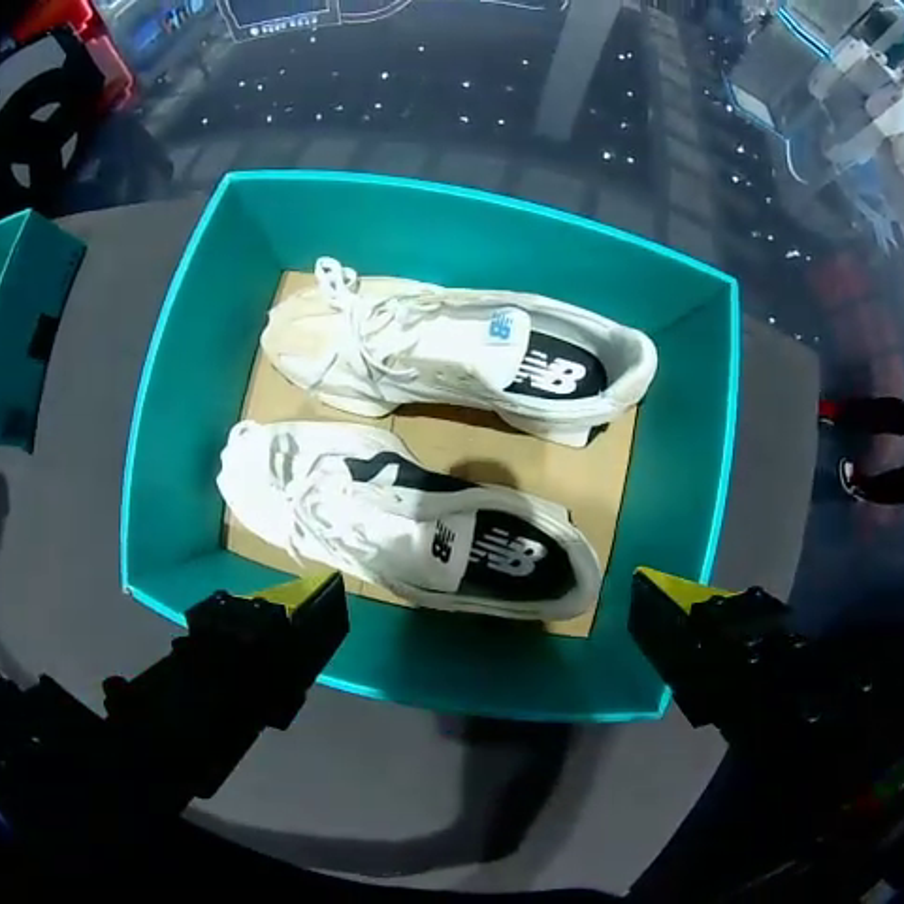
### If the black insole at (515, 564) is struck on the side facing toward the shoe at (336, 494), which way does it get knocked from the camera's view, left or right?
right

### Picture a shutter sliding up over the image from the bottom. Which gets covered first: the shoe or the teal shoebox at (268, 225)?
the shoe

### To separate the black insole from the shoe by inserting the gripper between them, on which side of the shoe does it enter in the image, left or right?
right

### Does a band rising from the image's bottom edge touch the shoe before it touches the teal shoebox?
yes

### With x increasing rightward, is the step dx from the image centre to the teal shoebox positive?
no

